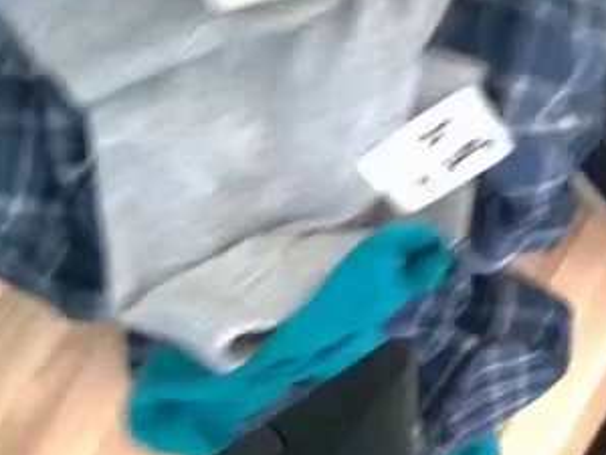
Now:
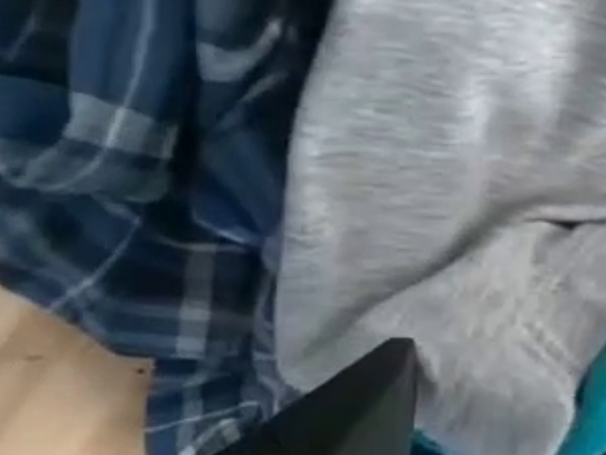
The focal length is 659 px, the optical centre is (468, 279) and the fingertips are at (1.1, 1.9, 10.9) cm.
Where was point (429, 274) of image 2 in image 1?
[197, 263]
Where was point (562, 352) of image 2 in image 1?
[278, 305]
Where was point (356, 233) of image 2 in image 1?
[142, 246]
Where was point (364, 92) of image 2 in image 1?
[125, 178]
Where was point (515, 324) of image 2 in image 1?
[256, 289]
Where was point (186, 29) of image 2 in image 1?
[47, 162]
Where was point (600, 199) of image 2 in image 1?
[323, 216]
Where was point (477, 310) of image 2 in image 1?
[226, 282]
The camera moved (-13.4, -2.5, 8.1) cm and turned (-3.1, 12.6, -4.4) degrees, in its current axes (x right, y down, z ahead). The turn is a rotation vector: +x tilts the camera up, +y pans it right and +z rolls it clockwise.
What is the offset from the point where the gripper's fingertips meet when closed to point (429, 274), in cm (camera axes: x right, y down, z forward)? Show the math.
Same point in image 1: (197, 263)
Lens distortion: small
Without the rotation = (197, 263) rotated by (3.1, -12.6, 4.4) degrees = (10, 193)
Disparity in x = 10 - 429 = -419 px
Pixels from centre = 10 - 468 = -458 px
Depth = (focal length * move right - pixels from centre * move ahead) / disparity = (659 * (-13.4) - (-458) * 8.1) / (-419) = (-8830.6 - (-3709.8)) / (-419) = -5120.8 / (-419) = 12.2 cm
Right of the camera = (x - centre x) * depth / focal length = (429 - 468) * 12.2 / 659 = -0.7 cm
Down from the camera = (y - centre y) * depth / focal length = (274 - 279) * 12.2 / 659 = -0.1 cm
Offset = (right, down, depth) - fingertips = (-0.7, -0.1, 12.2) - (1.1, 1.9, 10.9) = (-1.8, -2.0, 1.3) cm
Between the fingers? no
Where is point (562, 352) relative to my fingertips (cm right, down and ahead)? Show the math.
Same point in image 1: (278, 305)
Lens distortion: small
Without the rotation = (278, 305) rotated by (3.1, -12.6, 4.4) degrees = (107, 248)
Disparity in x = 107 - 562 = -455 px
Pixels from centre = 107 - 468 = -361 px
Depth = (focal length * move right - pixels from centre * move ahead) / disparity = (659 * (-13.4) - (-361) * 8.1) / (-455) = (-8830.6 - (-2924.1)) / (-455) = -5906.5 / (-455) = 13.0 cm
Right of the camera = (x - centre x) * depth / focal length = (562 - 468) * 13.0 / 659 = 1.9 cm
Down from the camera = (y - centre y) * depth / focal length = (352 - 279) * 13.0 / 659 = 1.4 cm
Offset = (right, down, depth) - fingertips = (1.9, 1.4, 13.0) - (1.1, 1.9, 10.9) = (0.8, -0.5, 2.1) cm
Between the fingers? no
